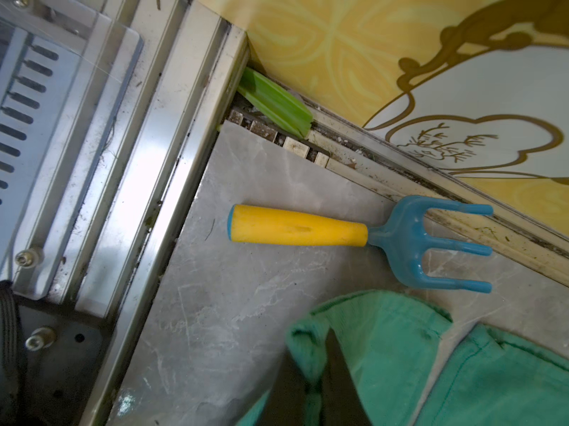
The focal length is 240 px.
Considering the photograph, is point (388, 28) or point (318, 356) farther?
point (388, 28)

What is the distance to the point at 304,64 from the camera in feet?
0.561

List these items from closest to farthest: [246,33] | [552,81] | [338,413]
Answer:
[338,413]
[552,81]
[246,33]

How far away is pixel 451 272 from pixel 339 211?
0.385 ft

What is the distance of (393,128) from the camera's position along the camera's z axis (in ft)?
0.651

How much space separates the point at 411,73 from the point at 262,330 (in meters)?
0.199

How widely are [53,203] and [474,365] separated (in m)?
0.361

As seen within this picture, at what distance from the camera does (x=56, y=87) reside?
0.173m

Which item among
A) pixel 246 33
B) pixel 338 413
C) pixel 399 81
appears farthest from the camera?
pixel 246 33

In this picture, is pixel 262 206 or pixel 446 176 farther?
pixel 446 176

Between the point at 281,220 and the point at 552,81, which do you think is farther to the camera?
the point at 281,220

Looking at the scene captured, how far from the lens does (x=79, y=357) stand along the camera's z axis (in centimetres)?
18.2

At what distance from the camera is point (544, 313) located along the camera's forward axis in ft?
0.691

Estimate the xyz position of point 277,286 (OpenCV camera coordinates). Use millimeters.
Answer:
(-4, 56, 195)

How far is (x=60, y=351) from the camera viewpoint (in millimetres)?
181

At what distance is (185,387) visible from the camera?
200 mm

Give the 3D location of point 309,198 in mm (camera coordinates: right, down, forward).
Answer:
(21, -11, 189)

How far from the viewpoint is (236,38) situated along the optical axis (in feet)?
0.575

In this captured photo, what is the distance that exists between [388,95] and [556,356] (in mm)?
295

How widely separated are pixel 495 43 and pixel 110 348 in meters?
0.285

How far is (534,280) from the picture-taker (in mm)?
206

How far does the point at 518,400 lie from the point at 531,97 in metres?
0.269

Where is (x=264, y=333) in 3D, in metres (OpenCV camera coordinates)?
(-0.015, 0.092, 0.198)
